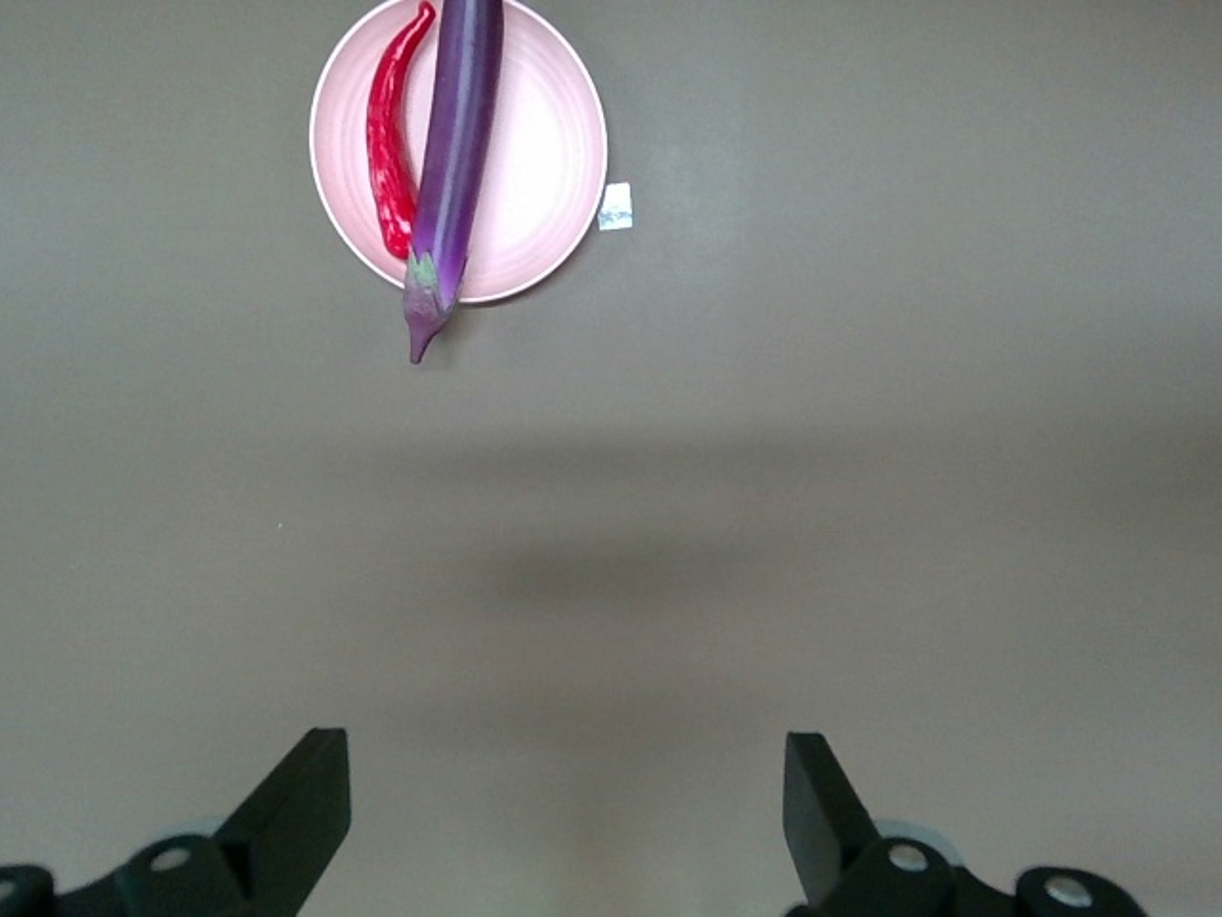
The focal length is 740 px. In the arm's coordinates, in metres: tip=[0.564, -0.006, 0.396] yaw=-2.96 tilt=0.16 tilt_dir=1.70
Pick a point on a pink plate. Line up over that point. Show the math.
Pink plate: at (545, 176)
Going straight down, the gripper lands at: (606, 418)
Gap right in the picture ≈ -0.038 m
Gap up in the picture ≈ 0.171 m
Picture right, in the arm's axes = (cos(yaw), sin(yaw)) = (cos(-2.96), sin(-2.96)) = (-0.984, -0.181)
Picture up, in the arm's axes = (-sin(yaw), cos(yaw)) = (0.181, -0.984)
Move = gap right × picture right + gap up × picture up = -0.038 × (-0.984, -0.181) + 0.171 × (0.181, -0.984) = (0.068, -0.161) m
New position = tip + move = (0.564, -0.006) + (0.068, -0.161) = (0.632, -0.167) m
Length of the move = √(0.068² + (-0.161)²) = 0.175 m
Lined up before moving (within 0.02 m)? 0.175 ≥ 0.02, so no
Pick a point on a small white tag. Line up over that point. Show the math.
Small white tag: at (617, 201)
Going straight down, the gripper lands at: (606, 418)
Gap right in the picture ≈ 0.012 m
Gap up in the picture ≈ 0.153 m
Picture right, in the arm's axes = (cos(yaw), sin(yaw)) = (cos(-2.96), sin(-2.96)) = (-0.984, -0.181)
Picture up, in the arm's axes = (-sin(yaw), cos(yaw)) = (0.181, -0.984)
Move = gap right × picture right + gap up × picture up = 0.012 × (-0.984, -0.181) + 0.153 × (0.181, -0.984) = (0.016, -0.153) m
New position = tip + move = (0.564, -0.006) + (0.016, -0.153) = (0.580, -0.159) m
Length of the move = √(0.016² + (-0.153)²) = 0.154 m
Lined up before moving (within 0.02 m)? 0.154 ≥ 0.02, so no
